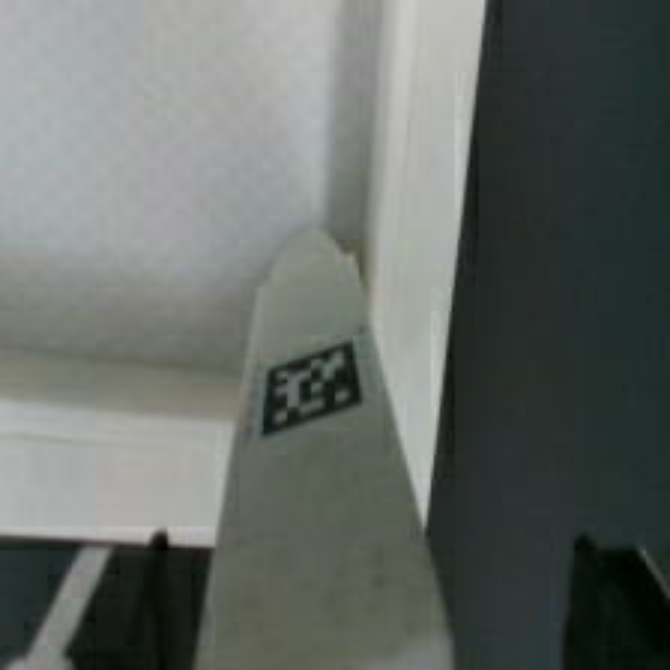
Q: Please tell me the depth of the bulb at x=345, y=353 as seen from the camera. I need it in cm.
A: not found
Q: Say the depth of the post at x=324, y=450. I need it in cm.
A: 8.4
